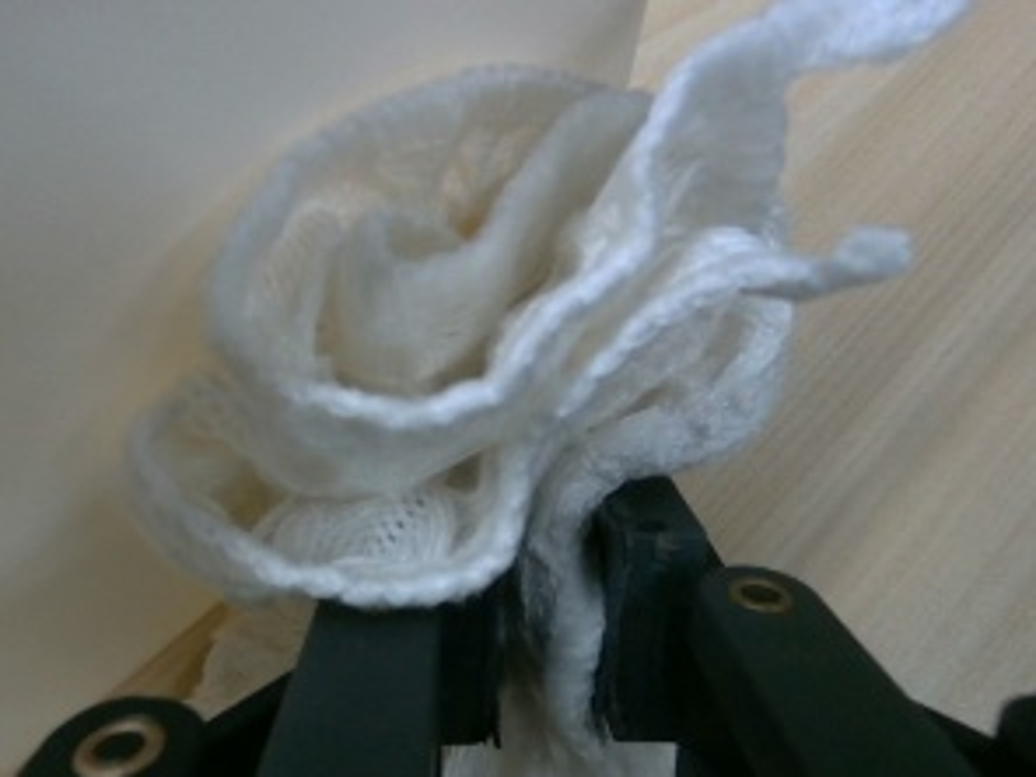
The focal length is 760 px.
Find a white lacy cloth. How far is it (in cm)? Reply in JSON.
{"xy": [509, 278], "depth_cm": 8.4}
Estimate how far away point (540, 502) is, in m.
0.084
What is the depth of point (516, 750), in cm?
9.0
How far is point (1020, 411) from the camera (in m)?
0.145
